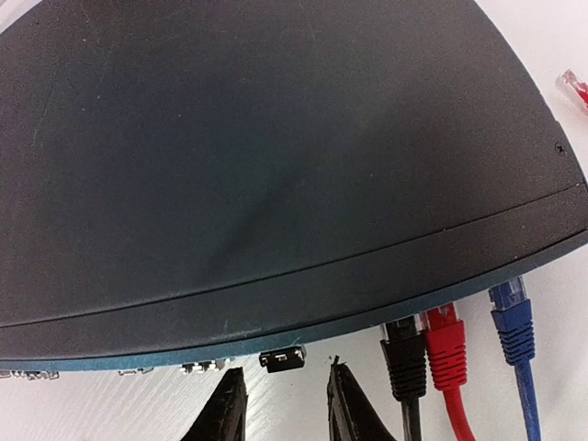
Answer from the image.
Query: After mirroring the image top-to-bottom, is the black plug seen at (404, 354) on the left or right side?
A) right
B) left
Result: A) right
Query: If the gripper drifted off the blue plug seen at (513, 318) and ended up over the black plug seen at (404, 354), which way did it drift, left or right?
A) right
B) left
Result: B) left
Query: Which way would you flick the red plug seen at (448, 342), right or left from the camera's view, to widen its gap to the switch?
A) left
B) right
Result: B) right
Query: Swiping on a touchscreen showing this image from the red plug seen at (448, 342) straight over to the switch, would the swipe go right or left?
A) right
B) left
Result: B) left
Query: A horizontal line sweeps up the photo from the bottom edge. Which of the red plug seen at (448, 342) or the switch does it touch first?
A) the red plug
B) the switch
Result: A) the red plug
